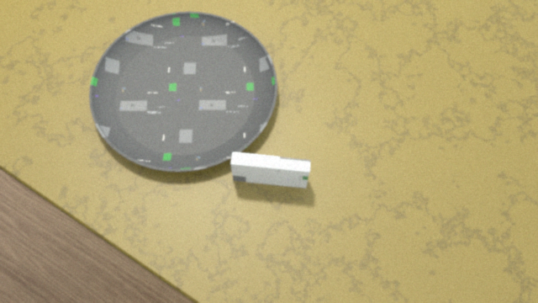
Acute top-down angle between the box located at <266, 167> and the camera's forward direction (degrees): 86
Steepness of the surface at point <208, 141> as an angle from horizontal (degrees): 0
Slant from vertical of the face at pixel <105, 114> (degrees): 62
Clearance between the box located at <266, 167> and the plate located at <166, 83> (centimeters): 0.8
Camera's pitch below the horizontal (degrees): 65
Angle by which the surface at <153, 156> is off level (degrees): 26
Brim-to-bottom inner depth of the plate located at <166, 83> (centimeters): 1.6
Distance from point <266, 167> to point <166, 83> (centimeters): 18.8
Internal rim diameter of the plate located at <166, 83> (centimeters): 22.1
